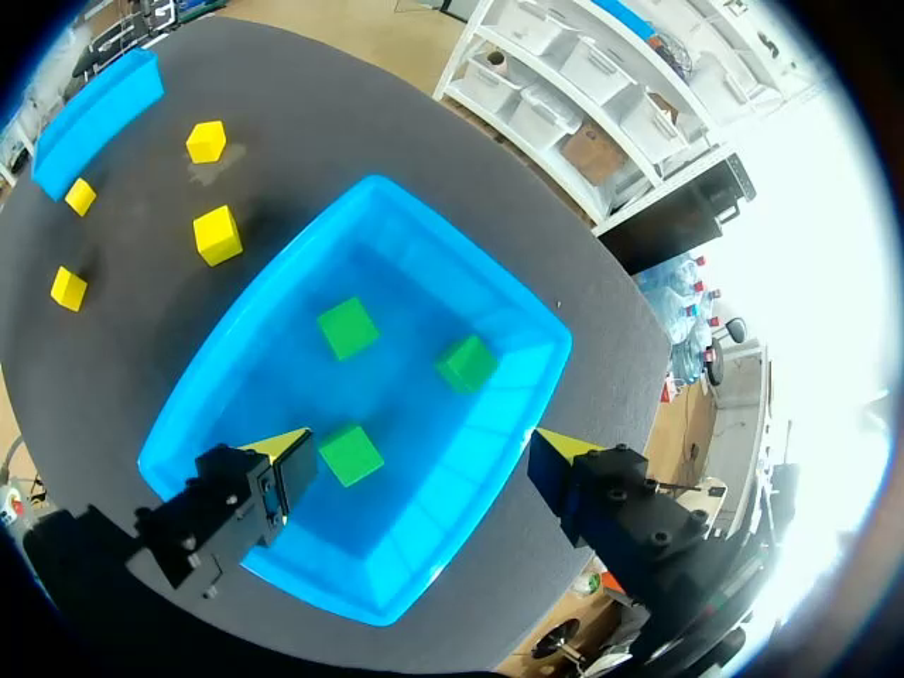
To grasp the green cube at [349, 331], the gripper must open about 29 millimetres.
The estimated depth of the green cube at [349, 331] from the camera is 173 millimetres.
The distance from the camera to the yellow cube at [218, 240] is 162 millimetres.
